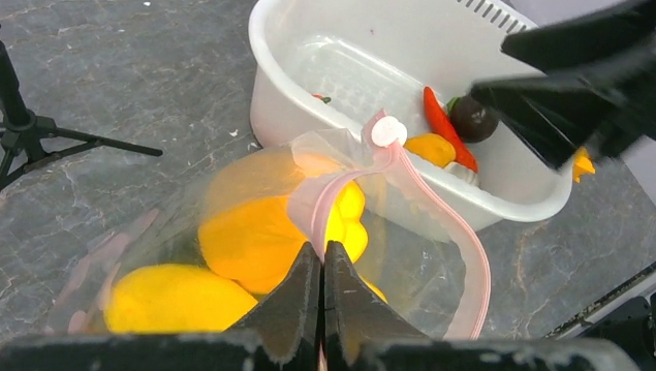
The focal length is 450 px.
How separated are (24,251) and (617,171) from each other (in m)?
0.799

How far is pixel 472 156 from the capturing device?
0.569m

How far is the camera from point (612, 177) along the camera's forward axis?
0.695 m

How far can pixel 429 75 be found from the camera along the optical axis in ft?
1.993

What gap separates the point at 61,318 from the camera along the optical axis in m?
0.358

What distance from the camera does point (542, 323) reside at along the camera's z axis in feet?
1.719

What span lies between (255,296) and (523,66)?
1.508 ft

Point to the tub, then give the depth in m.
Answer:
(282, 102), 0.388 m

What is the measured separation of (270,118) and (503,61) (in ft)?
1.026

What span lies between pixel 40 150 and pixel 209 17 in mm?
269

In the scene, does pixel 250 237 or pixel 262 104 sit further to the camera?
pixel 262 104

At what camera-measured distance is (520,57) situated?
0.330 meters

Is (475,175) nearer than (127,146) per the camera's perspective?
No

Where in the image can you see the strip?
(477, 257)

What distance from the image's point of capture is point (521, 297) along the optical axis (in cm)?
53.2

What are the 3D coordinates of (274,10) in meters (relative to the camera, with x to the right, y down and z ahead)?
(-0.051, -0.165, 0.425)

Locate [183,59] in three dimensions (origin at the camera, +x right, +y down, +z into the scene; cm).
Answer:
(-16.9, -14.7, 52.4)

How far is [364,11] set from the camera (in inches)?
22.57

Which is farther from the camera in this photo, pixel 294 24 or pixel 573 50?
pixel 294 24
